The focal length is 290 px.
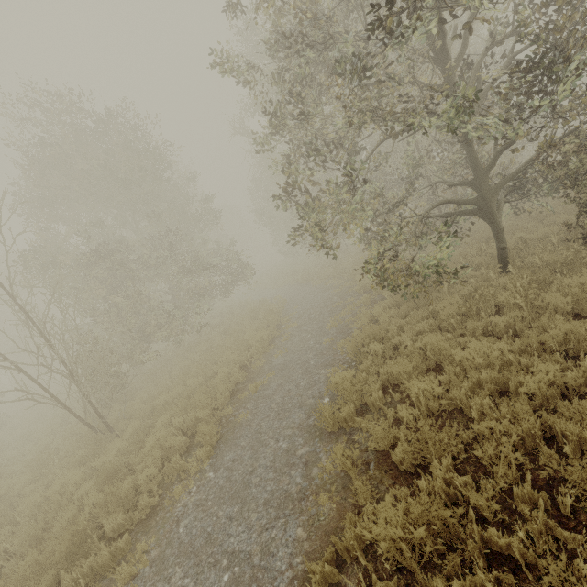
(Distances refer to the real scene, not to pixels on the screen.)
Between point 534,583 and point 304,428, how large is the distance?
13.2 feet

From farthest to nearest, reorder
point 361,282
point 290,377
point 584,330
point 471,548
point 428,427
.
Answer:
point 361,282
point 290,377
point 584,330
point 428,427
point 471,548

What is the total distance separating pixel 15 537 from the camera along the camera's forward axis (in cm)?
649

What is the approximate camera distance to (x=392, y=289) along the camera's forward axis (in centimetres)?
709

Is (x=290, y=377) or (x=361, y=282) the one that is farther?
(x=361, y=282)

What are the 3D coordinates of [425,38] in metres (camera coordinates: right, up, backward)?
(1.80, 3.49, -4.01)

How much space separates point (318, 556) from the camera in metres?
3.79

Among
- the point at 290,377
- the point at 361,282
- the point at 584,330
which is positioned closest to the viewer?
the point at 584,330

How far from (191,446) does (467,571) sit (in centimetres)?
655

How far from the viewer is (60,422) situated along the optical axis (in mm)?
13992

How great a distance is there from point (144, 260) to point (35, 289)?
30.8m

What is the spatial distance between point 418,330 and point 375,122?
5400mm

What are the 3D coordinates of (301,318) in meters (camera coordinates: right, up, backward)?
(0.36, -1.17, -13.62)

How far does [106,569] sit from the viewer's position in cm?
499

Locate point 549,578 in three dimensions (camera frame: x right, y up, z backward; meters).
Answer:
(2.18, -2.42, -2.49)

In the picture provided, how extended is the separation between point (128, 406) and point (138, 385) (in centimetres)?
392

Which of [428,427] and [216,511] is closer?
[428,427]

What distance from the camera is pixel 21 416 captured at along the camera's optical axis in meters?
17.4

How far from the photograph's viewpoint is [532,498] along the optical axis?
10.7 ft

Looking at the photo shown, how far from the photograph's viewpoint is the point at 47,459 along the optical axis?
31.3 ft

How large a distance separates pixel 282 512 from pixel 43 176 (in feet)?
58.5

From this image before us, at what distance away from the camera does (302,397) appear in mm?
7410

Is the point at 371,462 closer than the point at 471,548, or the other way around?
the point at 471,548
